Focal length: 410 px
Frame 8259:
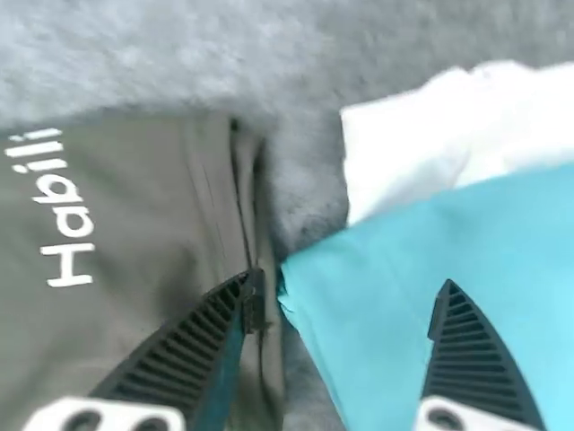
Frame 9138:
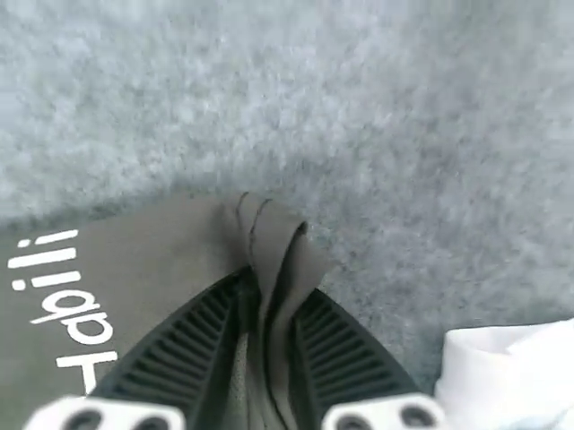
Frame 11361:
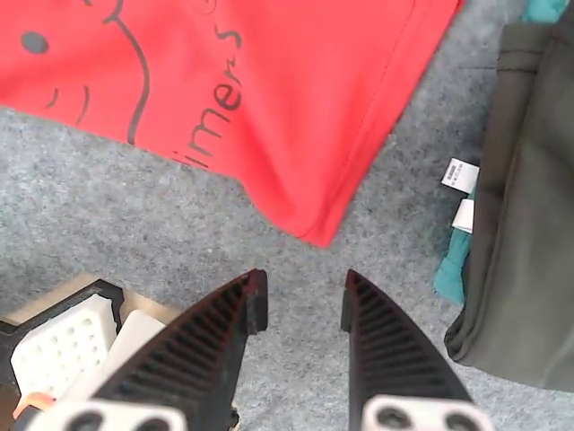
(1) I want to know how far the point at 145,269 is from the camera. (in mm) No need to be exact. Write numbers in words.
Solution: two hundred sixteen millimetres
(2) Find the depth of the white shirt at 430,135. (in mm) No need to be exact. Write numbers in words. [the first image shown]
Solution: one hundred forty-eight millimetres
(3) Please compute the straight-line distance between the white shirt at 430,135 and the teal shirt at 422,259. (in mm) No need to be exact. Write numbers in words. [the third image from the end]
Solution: forty-five millimetres
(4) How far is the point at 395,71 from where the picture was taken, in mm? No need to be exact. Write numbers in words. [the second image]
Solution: one hundred forty millimetres
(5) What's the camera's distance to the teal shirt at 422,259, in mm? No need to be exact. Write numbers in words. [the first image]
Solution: one hundred forty-three millimetres
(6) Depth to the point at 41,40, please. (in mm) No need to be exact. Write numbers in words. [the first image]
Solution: one hundred fifty millimetres
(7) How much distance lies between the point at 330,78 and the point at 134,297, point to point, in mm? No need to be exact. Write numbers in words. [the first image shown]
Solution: one hundred twenty-two millimetres
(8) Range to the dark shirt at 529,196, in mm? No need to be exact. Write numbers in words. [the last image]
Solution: one hundred fifty-nine millimetres
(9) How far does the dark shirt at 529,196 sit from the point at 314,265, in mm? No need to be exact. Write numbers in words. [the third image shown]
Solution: one hundred six millimetres
